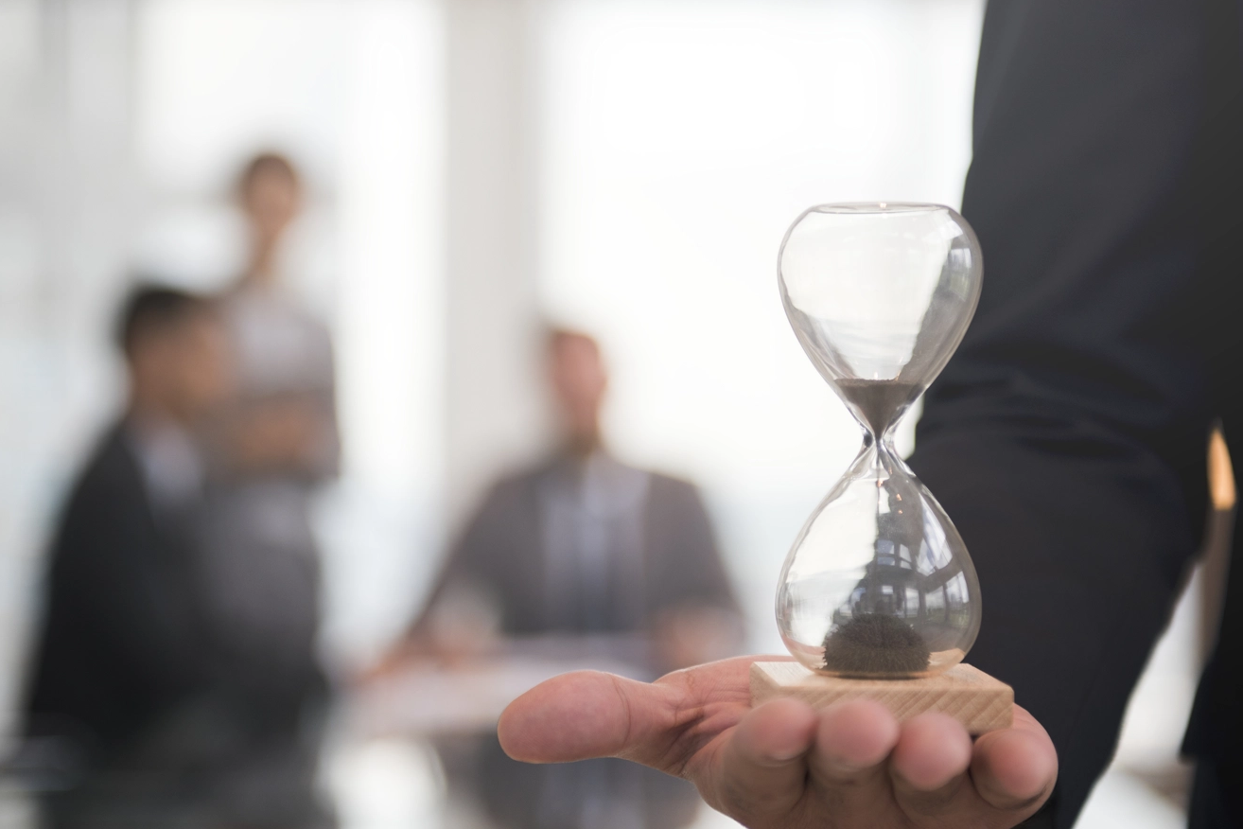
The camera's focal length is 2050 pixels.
Question: How far does the blurred standing woman lie from the point of view of this shot? Round it.
Answer: 3.6 m

